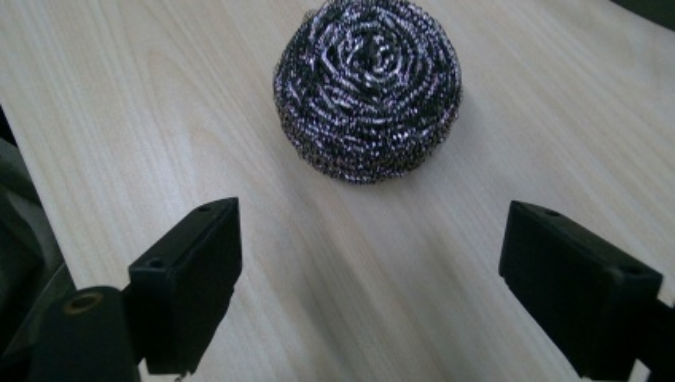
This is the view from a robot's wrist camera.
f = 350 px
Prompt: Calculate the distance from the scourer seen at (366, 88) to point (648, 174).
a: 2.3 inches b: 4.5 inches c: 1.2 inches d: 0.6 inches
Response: b

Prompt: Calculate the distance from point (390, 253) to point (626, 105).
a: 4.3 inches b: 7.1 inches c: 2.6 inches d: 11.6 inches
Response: a

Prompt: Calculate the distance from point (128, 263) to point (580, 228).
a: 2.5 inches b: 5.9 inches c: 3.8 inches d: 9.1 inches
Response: b

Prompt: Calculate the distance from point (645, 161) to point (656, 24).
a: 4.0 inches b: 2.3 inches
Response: b

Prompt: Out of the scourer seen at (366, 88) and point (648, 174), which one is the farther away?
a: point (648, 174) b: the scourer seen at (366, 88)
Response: a

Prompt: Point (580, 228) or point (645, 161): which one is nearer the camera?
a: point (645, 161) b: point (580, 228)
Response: b

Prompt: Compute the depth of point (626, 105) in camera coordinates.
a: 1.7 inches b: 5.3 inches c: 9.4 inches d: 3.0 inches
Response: b

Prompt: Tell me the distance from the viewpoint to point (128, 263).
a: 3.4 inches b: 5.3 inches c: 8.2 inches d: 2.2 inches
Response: b

